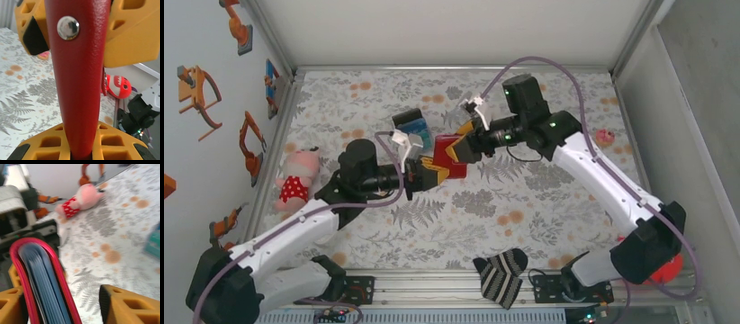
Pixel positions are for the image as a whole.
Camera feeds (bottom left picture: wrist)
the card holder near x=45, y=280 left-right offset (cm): left by 1.2
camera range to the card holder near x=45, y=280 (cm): 7.4
